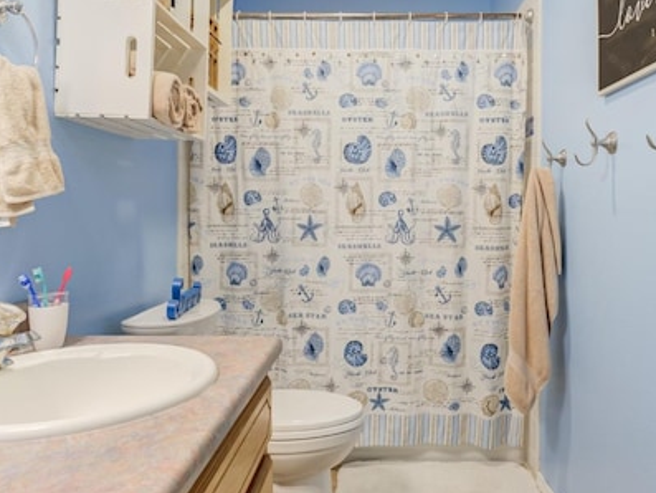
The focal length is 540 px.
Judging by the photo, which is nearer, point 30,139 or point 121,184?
point 30,139

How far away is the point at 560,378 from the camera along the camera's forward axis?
1.86m

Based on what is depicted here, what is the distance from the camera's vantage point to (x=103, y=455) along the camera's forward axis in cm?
66

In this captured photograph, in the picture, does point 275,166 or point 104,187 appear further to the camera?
point 275,166

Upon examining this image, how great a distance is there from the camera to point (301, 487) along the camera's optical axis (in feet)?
5.81

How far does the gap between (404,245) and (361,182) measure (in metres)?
0.32

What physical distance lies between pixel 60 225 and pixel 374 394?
4.75ft

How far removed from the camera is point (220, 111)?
227 centimetres

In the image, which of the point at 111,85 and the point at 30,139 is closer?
the point at 30,139

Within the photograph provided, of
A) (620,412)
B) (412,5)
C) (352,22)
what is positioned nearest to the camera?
(620,412)

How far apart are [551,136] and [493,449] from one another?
1.35 m

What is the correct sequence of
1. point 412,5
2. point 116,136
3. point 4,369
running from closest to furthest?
point 4,369, point 116,136, point 412,5

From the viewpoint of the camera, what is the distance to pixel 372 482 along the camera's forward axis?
7.26ft

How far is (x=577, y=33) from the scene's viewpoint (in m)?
1.67

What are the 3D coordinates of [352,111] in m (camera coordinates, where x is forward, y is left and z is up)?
(2.21, -0.11, 0.56)

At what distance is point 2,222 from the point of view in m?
1.13

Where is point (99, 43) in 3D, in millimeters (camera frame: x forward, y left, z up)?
(1341, 558, 501)

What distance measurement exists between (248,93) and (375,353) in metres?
1.22

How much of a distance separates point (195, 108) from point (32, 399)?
0.91 metres

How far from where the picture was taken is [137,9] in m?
1.32

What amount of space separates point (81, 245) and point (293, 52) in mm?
1193

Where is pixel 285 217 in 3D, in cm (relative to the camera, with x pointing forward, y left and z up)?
(228, 18, 13)

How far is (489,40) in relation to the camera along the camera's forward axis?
2.14m
